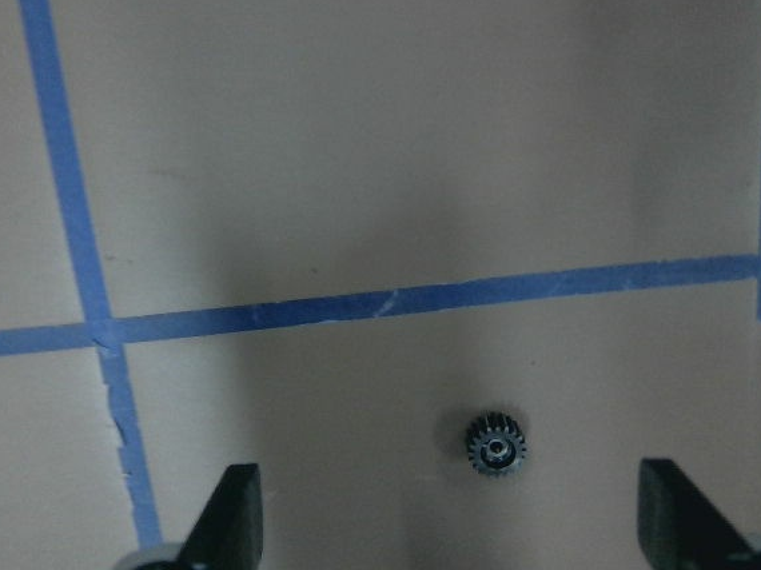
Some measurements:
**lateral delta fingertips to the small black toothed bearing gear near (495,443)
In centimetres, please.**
right: 2.4 cm

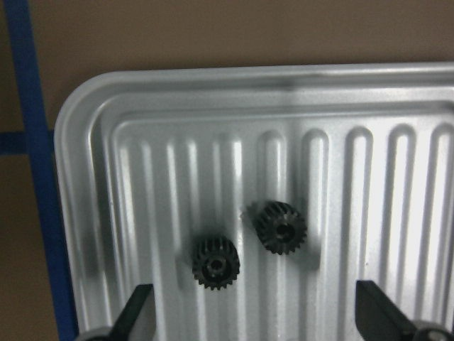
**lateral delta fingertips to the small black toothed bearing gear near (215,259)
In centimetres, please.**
left: 1.8 cm

